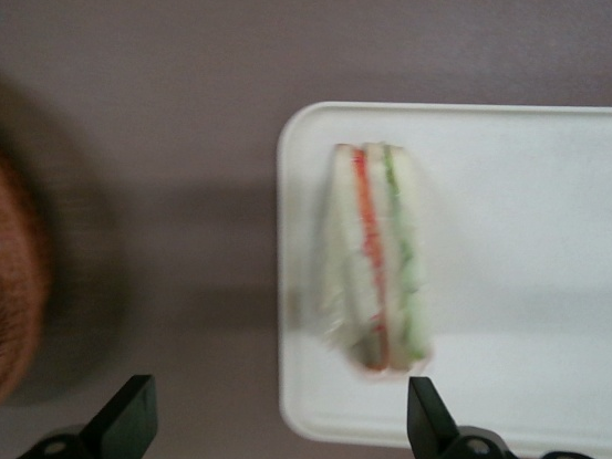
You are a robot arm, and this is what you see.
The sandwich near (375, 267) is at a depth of 0.245 m.
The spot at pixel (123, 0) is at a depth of 0.294 m.
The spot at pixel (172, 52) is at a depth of 0.298 m.
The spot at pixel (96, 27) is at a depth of 0.300 m.
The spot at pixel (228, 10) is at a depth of 0.287 m.
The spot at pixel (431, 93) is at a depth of 0.285 m.
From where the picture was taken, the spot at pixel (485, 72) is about 0.277 m away.
